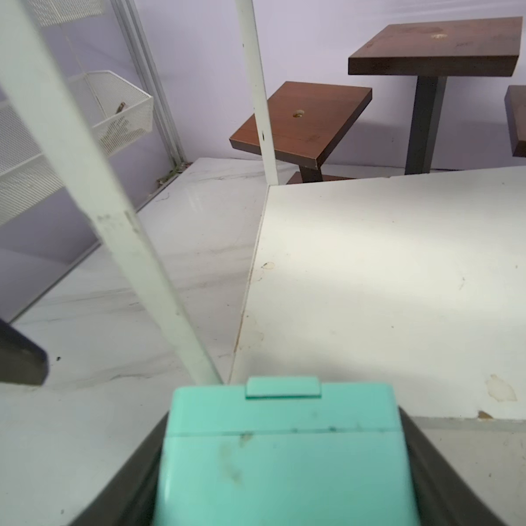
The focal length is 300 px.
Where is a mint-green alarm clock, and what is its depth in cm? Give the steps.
Location: (282, 450)
Endpoints: (162, 451), (406, 451)
Size in the image = 406 - 162 = 244 px
Real size ≈ 5.8 cm
Depth = focal length × real size / size in the image = 300 × 5.8 / 244 = 7.1 cm
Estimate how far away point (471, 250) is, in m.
0.194
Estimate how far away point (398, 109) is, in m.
0.532
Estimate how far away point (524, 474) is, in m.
0.239
